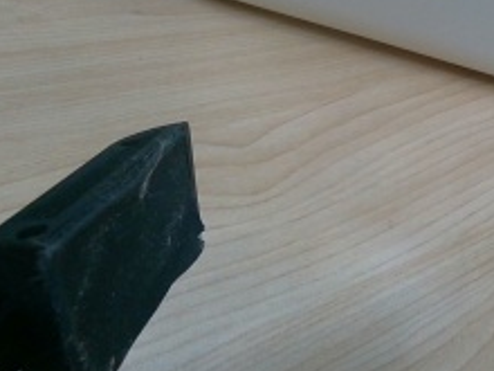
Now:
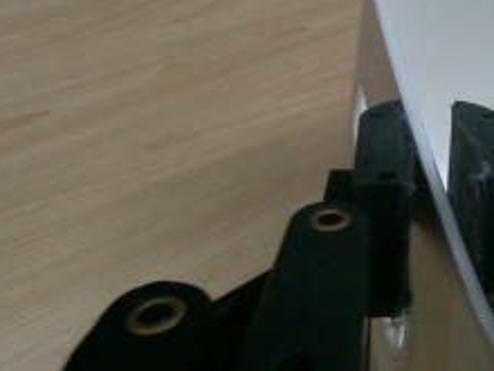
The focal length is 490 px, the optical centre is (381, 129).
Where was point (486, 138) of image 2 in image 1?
on the gripper
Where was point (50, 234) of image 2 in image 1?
[220, 35]
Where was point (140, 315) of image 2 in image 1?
on the gripper
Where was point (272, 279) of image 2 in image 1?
on the gripper
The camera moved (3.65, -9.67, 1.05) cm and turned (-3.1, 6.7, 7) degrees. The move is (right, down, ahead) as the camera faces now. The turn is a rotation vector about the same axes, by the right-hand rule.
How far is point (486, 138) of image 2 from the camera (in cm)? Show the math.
Same point in image 1: it moves with the camera, so can't triangulate
Depth by eye ≈ 8.8 cm
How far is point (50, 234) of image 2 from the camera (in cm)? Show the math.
Same point in image 1: (220, 35)
Lens distortion: small
Without the rotation = (220, 35) rotated by (3.1, -6.7, -7) degrees = (139, 27)
Shift in y = 27 - 234 = -207 px
Pixels from centre = 27 - 129 = -102 px
Depth = (focal length * move down - pixels from centre * move ahead) / shift = (490 * (-9.67) - (-102) * 1.05) / (-207) = (-4738.3 - (-107.1)) / (-207) = -4631.2 / (-207) = 22.4 cm
